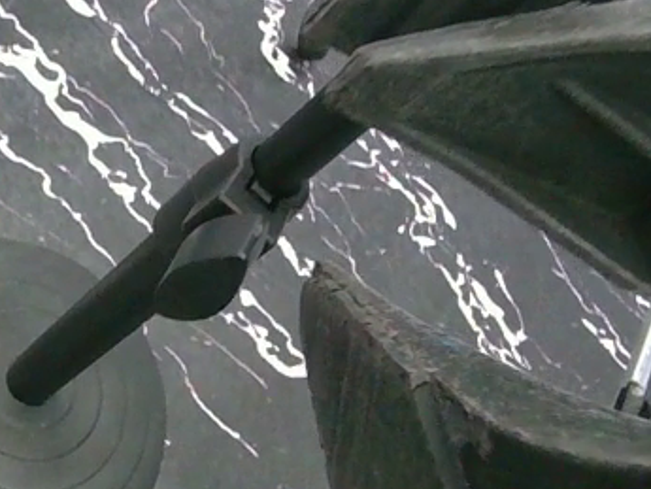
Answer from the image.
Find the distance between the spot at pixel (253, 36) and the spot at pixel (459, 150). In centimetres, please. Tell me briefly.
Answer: Somewhere around 32.2 centimeters.
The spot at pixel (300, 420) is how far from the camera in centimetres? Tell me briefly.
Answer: That's 34.3 centimeters.
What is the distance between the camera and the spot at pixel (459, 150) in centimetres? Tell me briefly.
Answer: It's about 15.2 centimeters away.
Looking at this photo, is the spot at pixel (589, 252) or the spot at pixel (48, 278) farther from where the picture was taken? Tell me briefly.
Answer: Looks like the spot at pixel (48, 278).
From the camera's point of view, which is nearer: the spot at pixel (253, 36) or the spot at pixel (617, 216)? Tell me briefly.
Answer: The closer one is the spot at pixel (617, 216).
